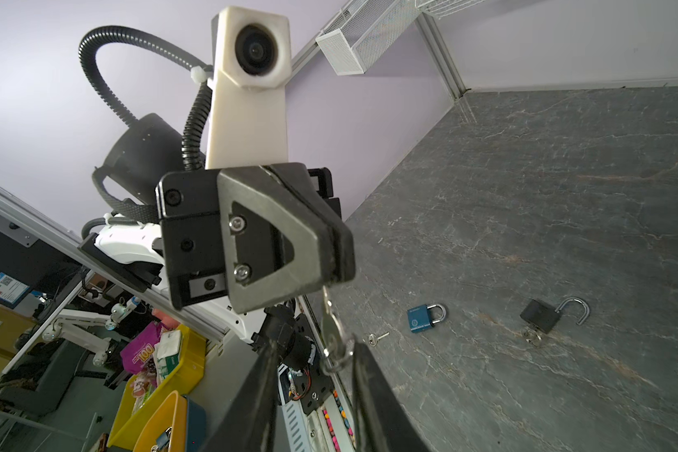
To narrow the gripper's gap from the black padlock at (540,314), is a move to the left or to the right needed? right
Horizontally in the photo, is the path from the black padlock at (540,314) to the blue padlock at (420,322) to the right or to the left? left
Does a 7 inches forward stroke of the gripper carry the fingertips past the blue padlock at (420,322)? (yes/no) No
If the gripper moves 20 inches forward, will its fingertips undershoot the black padlock at (540,314)? (yes/no) No
